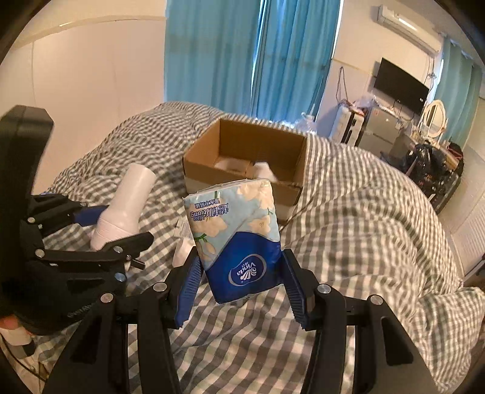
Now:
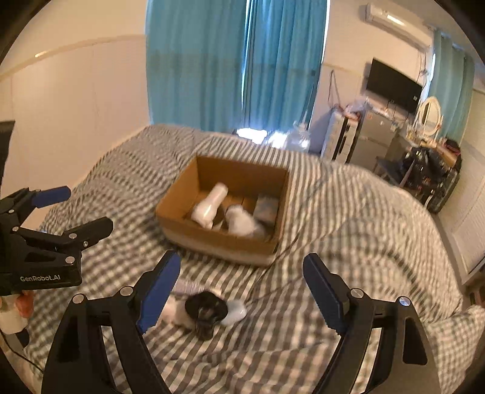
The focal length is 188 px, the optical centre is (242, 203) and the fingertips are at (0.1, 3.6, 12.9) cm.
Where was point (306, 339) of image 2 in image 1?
[334, 276]
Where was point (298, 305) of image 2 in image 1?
[321, 248]
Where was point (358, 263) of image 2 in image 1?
[371, 218]
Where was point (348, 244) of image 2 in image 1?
[360, 204]
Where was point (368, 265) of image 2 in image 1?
[380, 221]
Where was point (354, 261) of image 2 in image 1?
[367, 216]
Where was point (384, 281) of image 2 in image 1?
[396, 234]
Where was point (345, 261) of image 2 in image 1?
[359, 215]
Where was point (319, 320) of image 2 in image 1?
[343, 261]
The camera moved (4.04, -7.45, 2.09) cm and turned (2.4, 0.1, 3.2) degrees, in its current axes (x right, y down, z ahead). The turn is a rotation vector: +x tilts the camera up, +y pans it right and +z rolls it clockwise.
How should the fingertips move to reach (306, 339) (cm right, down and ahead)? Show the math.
In image 1: (334, 276)
Lens distortion: too large to triangulate
Depth by eye ≈ 17.7 cm
Right of the camera ≈ 8.0 cm
Down from the camera ≈ 16.8 cm
From the fingertips = (right, down, depth) − fingertips = (8.0, 16.8, 17.7) − (0.1, 3.6, 12.9) = (7.9, 13.2, 4.8) cm
Between the fingers? no
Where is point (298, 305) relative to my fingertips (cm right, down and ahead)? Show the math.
In image 1: (321, 248)
Lens distortion: too large to triangulate
Depth by eye ≈ 22.7 cm
Right of the camera ≈ 7.8 cm
Down from the camera ≈ 14.3 cm
From the fingertips = (right, down, depth) − fingertips = (7.8, 14.3, 22.7) − (0.1, 3.6, 12.9) = (7.7, 10.7, 9.8) cm
Between the fingers? no
